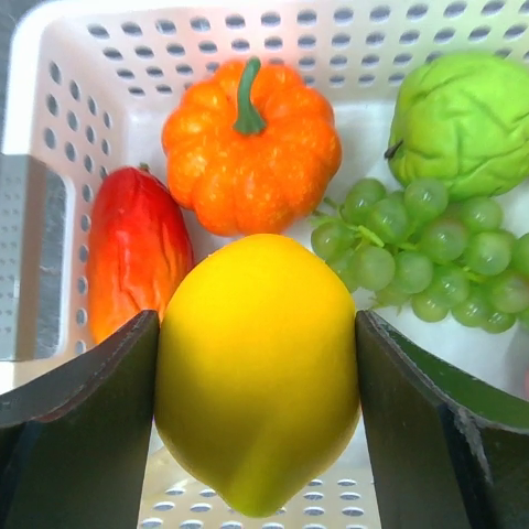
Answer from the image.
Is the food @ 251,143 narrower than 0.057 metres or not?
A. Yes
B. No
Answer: B
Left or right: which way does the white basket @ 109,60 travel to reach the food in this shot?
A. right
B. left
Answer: A
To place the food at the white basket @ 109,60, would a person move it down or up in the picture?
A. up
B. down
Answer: A
